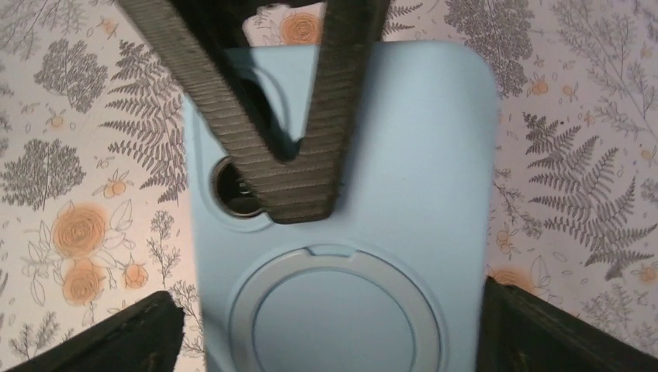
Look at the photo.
I'm trying to aim at the blue case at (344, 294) — tell me the sideways and up/down shift. Answer in centimeters.
=> Right 0.2 centimeters and up 1.6 centimeters
